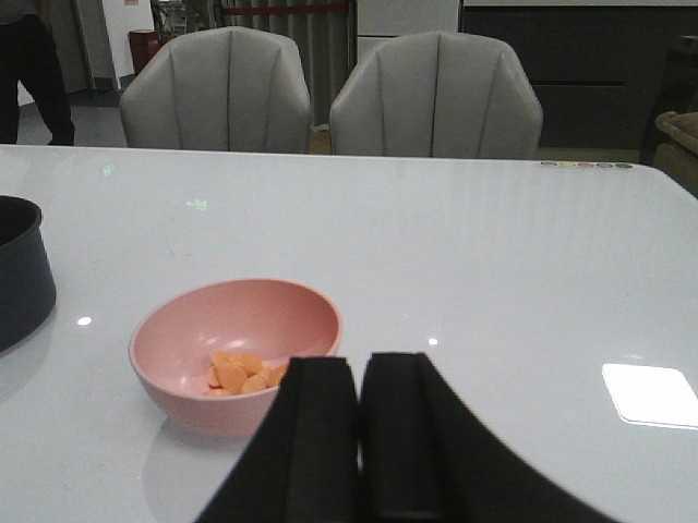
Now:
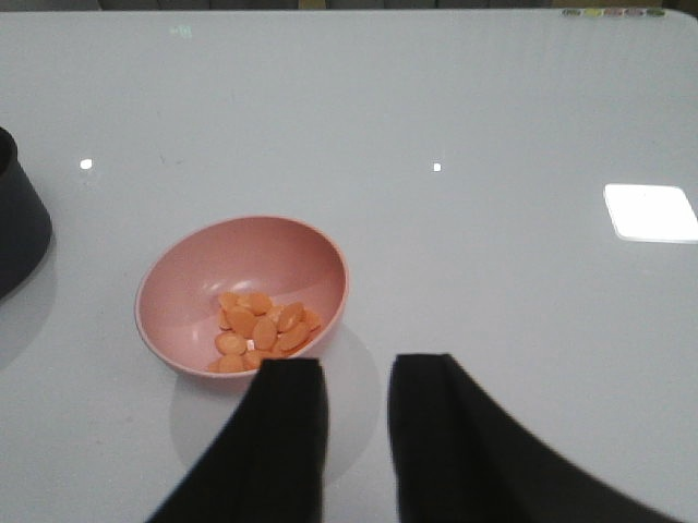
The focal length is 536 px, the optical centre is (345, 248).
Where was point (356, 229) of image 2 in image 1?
[350, 311]
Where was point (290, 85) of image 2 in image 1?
[296, 204]
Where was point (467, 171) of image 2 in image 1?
[457, 271]
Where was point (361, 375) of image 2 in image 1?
hidden
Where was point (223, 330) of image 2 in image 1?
[211, 387]
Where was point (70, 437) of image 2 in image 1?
[36, 481]
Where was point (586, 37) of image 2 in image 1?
[562, 181]
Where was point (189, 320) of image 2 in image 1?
[178, 375]
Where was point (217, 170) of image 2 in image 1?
[222, 262]
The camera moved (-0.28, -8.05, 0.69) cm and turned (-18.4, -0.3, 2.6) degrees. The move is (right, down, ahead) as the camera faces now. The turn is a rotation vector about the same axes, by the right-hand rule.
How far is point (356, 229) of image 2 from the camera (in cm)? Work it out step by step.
In image 1: (350, 311)
Lens distortion: small
With the camera's turn undone = (350, 311) rotated by (18.4, 0.3, -2.6) degrees = (352, 137)
Disparity in y = 137 - 229 = -92 px
Pixels from centre = 137 - 248 = -111 px
Depth = (focal length * move down - pixels from centre * move ahead) / disparity = (536 * (-8.05) - (-111) * 0.69) / (-92) = (-4314.8 - (-76.59)) / (-92) = -4238.21 / (-92) = 46.1 cm
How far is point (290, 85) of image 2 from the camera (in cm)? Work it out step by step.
In image 1: (296, 204)
Lens distortion: small
With the camera's turn undone = (296, 204) rotated by (18.4, 0.3, -2.6) degrees = (289, 22)
Disparity in y = 22 - 85 = -63 px
Pixels from centre = 22 - 248 = -226 px
Depth = (focal length * move down - pixels from centre * move ahead) / disparity = (536 * (-8.05) - (-226) * 0.69) / (-63) = (-4314.8 - (-155.94)) / (-63) = -4158.86 / (-63) = 66.0 cm
